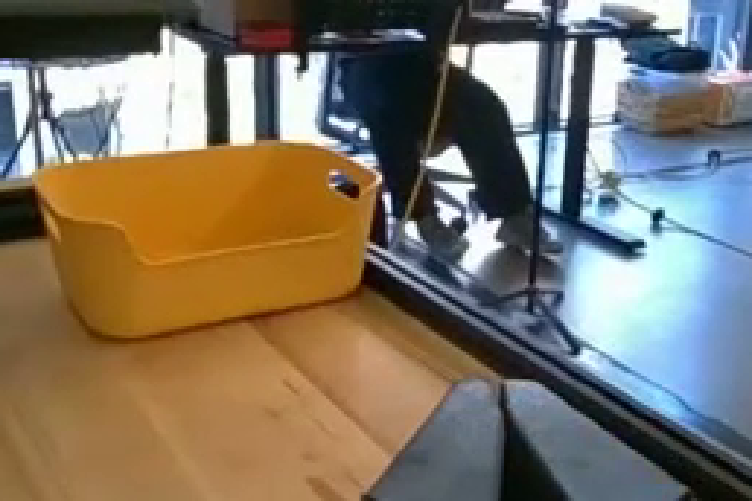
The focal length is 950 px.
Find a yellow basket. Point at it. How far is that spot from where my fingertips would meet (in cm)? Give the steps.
Where the fingertips would meet: pixel (515, 421), depth ≈ 10.9 cm
Yellow basket: pixel (167, 214), depth ≈ 66.5 cm
Ahead = object depth − fingertip depth = 66.5 − 10.9 = 55.6 cm
Right of the fingertips ≈ -19.0 cm
Down from the fingertips ≈ -5.1 cm
Total distance = √(ahead² + right² + down²) = √(55.6² + (-19.0)² + (-5.1)²) = 59.0 cm
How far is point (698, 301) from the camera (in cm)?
295.2
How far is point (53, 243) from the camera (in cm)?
55.8
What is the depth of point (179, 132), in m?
3.25
